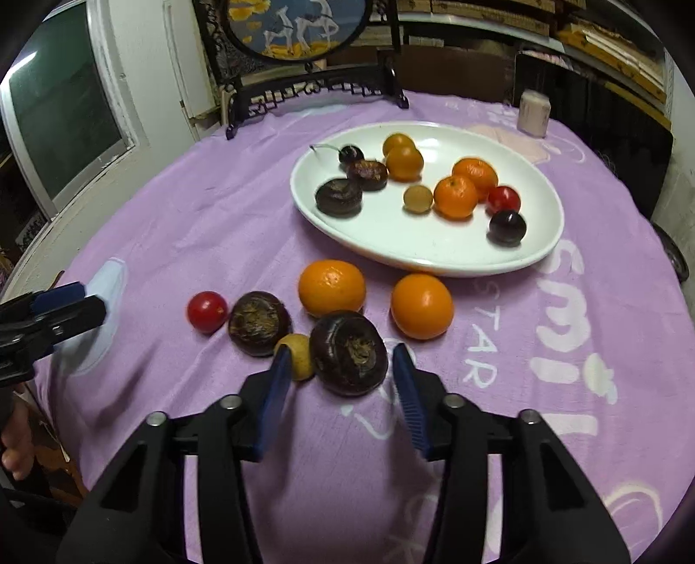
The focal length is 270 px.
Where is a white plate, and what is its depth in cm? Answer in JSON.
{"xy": [428, 243], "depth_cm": 19.4}
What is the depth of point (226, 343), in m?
0.161
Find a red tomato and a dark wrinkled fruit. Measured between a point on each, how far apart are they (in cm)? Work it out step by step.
Red tomato: pixel (206, 312), depth: about 15.6 cm
Dark wrinkled fruit: pixel (346, 347), depth: about 12.5 cm
Difference in the image plane: about 9.1 cm
Depth difference = 15.6 - 12.5 = 3.1 cm
Straight-line distance = sqrt(difference in the image plane^2 + depth difference^2) = sqrt(9.1^2 + 3.1^2) = 9.6 cm
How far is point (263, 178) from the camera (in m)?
0.294
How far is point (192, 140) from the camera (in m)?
1.157
